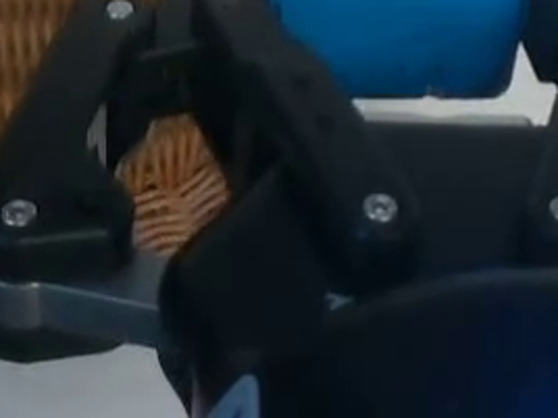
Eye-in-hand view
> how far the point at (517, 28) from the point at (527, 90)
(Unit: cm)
Roughly 27.1 cm in a straight line.
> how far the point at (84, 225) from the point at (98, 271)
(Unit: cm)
Roughly 0.7 cm in a straight line.
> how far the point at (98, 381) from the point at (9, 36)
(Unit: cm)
Roughly 17.1 cm in a straight line.
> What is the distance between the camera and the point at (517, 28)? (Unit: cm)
Estimated at 21.0 cm.
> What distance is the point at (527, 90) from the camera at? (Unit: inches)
Depth: 18.7 in.
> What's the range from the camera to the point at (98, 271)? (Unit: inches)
That's 6.1 in.
